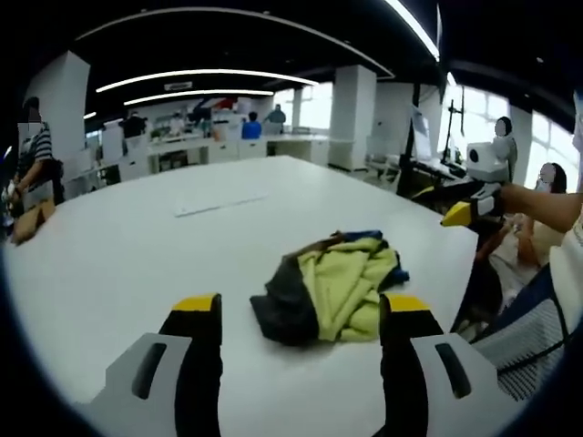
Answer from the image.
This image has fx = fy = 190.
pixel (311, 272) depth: 25.6 centimetres
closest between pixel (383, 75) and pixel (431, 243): Pixel (431, 243)
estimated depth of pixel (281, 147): 361.4 centimetres
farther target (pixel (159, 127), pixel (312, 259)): Pixel (159, 127)
